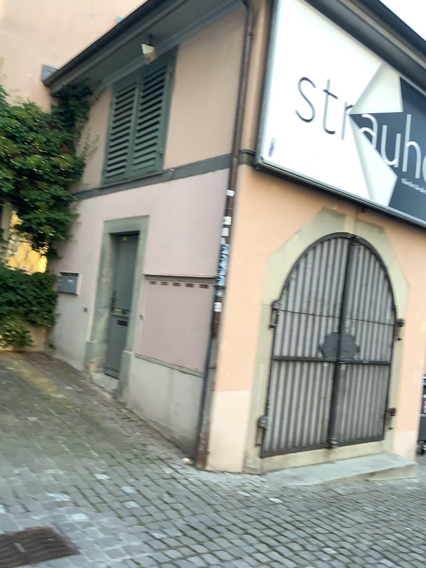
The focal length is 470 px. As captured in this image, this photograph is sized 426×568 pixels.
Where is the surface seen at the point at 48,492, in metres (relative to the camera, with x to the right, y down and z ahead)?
(-1.10, 1.45, 3.19)

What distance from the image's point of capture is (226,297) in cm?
452

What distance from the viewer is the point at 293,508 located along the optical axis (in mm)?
3861

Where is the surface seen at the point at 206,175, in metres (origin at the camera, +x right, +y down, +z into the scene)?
(-0.06, -1.04, 4.79)

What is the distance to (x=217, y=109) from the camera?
4945 mm

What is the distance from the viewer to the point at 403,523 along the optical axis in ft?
13.1

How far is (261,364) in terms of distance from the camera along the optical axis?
196 inches

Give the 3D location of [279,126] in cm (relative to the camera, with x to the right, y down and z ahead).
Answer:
(66, -147, 460)

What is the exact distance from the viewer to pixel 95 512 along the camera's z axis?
304cm

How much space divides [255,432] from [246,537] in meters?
1.87

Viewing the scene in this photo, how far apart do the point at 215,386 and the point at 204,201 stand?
1.81 meters

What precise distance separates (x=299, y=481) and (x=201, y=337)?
1.72 m

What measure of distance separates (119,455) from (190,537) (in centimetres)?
138

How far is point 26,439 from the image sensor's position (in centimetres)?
399

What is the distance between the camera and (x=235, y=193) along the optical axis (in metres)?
4.55

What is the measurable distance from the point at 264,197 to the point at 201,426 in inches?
91.3

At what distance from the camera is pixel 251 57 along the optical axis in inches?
180
